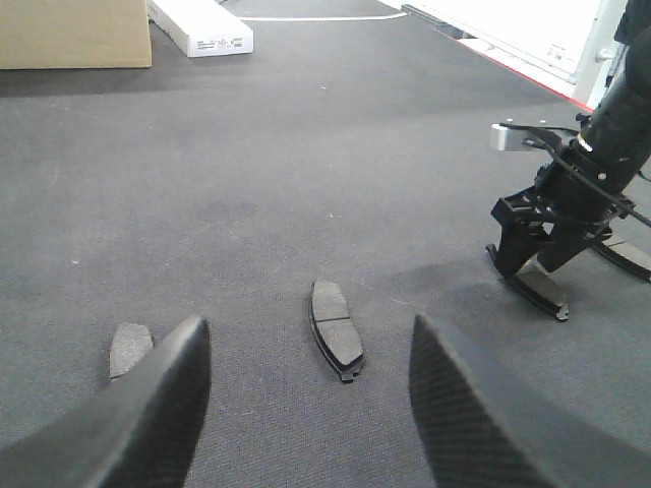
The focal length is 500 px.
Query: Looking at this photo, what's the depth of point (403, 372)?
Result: That's 42.1 centimetres.
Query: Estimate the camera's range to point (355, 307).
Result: 47.7 centimetres.
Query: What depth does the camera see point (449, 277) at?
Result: Roughly 52.4 centimetres.
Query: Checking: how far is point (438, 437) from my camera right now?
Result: I'd estimate 10.0 centimetres.
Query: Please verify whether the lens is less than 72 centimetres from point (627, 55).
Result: Yep
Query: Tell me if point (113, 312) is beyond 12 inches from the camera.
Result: Yep
